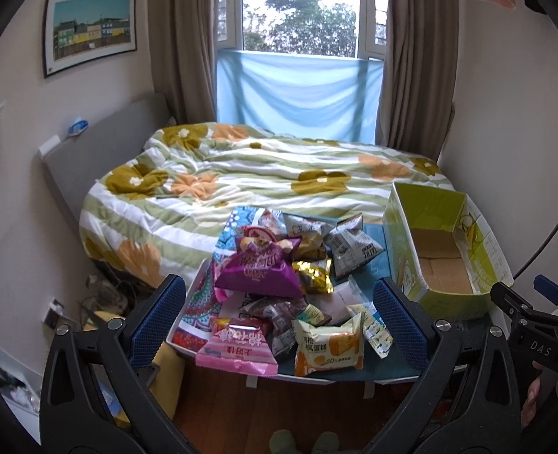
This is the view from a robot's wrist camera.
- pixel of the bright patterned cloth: column 194, row 300
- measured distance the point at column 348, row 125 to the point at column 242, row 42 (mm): 1041
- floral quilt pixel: column 245, row 174
